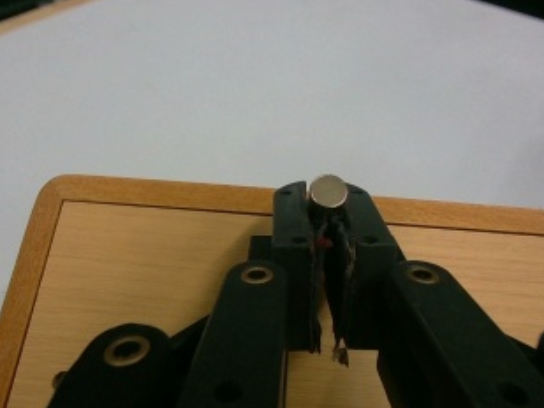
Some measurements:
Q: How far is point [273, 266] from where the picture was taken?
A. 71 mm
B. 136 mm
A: A
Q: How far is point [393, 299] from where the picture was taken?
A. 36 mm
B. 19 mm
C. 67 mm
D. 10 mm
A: C
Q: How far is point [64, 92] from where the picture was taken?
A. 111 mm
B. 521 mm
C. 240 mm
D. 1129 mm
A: C
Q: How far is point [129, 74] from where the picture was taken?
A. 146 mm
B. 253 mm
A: B
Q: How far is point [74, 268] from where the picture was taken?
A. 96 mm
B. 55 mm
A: A
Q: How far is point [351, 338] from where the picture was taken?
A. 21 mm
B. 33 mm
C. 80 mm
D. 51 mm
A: C
